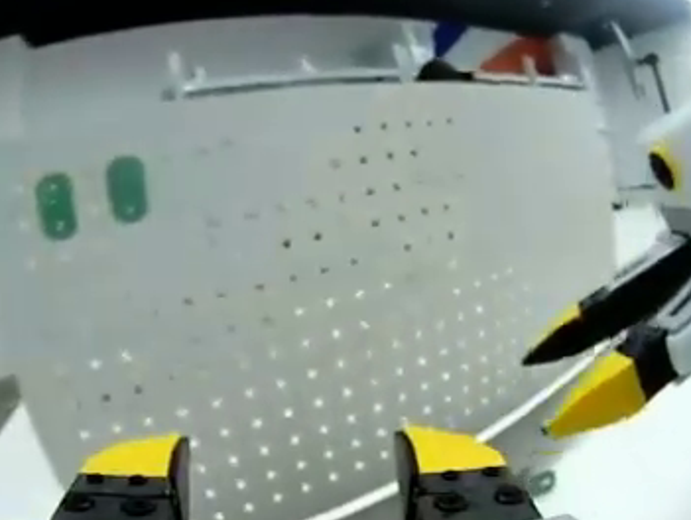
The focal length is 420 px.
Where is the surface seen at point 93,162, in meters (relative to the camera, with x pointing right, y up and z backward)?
(-0.166, 0.064, -0.236)

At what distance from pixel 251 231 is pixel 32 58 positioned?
3.017 meters

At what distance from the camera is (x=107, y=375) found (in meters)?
0.247

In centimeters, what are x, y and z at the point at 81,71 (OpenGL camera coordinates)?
(-175.7, 128.1, -221.5)

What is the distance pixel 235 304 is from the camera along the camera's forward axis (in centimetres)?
28.8

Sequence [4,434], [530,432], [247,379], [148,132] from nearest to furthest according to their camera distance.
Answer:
[148,132] → [247,379] → [530,432] → [4,434]

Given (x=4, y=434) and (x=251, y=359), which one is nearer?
(x=251, y=359)

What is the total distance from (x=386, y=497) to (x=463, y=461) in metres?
0.324

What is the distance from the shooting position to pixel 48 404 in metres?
0.227

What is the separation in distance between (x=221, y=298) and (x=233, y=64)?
2.881m

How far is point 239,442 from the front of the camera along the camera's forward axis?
29.3 centimetres

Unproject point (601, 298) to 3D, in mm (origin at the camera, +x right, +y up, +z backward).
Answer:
(154, -24, -216)

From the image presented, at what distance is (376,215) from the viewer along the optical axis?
33.8cm

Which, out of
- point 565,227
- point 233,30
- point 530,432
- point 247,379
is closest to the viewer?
point 247,379

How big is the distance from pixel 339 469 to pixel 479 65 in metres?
4.158

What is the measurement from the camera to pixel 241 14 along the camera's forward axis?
2.629m

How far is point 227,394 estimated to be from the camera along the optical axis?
0.945 feet

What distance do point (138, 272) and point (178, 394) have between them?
0.092 meters

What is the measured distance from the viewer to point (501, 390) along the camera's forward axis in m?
0.424

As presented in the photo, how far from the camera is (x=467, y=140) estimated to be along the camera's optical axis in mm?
382

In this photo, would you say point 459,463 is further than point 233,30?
No

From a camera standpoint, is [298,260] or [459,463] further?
[298,260]

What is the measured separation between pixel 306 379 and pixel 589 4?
15.938 ft
